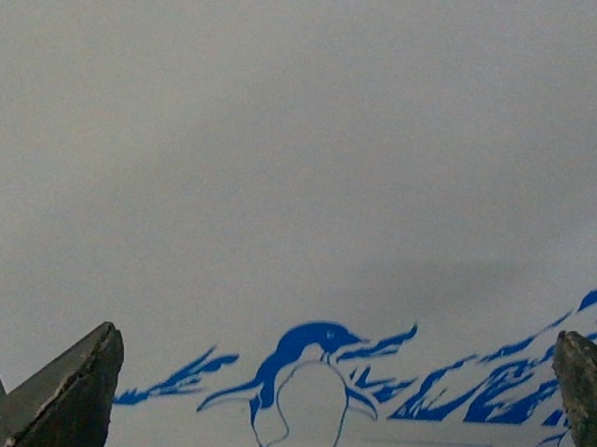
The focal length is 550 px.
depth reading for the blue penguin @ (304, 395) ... 306mm
